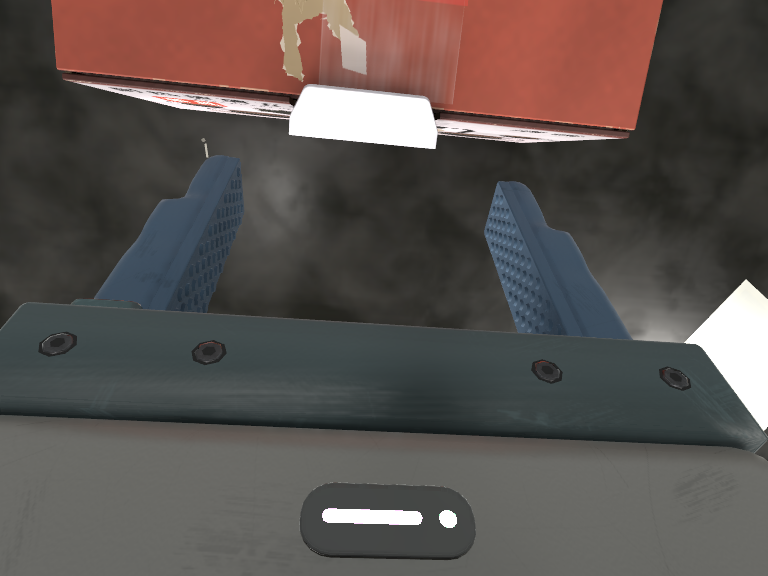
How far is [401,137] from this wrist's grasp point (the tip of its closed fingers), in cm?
3.2

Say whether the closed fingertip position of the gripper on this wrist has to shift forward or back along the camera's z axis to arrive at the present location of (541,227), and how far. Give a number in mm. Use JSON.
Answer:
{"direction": "back", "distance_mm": 26}

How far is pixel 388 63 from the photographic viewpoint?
172 mm

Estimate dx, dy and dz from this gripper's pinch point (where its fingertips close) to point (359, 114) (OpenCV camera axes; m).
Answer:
(-0.004, -0.031, 0.011)

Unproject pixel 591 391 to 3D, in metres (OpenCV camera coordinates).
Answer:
(0.031, 0.015, 0.073)

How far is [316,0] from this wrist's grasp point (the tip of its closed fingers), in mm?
69

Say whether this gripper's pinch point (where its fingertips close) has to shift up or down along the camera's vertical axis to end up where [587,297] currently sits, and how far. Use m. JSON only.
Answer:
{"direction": "down", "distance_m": 0.032}

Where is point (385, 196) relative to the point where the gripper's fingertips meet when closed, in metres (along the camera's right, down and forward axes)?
(0.006, -0.027, 0.146)

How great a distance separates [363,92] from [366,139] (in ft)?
0.058

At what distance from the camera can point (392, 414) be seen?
6.6cm

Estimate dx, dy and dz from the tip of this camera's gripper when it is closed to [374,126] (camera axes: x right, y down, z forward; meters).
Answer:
(0.001, -0.028, 0.014)

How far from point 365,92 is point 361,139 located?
0.058 ft

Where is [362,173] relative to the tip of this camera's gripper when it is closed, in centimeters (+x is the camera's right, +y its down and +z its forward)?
(-0.8, -4.1, 14.2)

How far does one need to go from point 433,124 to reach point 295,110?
0.160ft

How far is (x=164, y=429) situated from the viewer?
0.060 metres

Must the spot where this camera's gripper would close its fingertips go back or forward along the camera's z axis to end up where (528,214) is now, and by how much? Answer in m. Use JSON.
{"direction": "back", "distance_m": 0.020}

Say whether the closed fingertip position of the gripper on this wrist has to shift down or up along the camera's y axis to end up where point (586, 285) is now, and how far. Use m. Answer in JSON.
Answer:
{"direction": "down", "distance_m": 0.029}

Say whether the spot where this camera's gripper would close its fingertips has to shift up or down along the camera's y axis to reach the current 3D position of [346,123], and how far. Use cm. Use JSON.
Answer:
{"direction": "up", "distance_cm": 2.9}

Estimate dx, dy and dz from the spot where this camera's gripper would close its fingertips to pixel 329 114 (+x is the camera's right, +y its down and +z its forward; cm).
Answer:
(-1.4, -3.1, 1.1)

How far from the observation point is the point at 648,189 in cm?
31.7
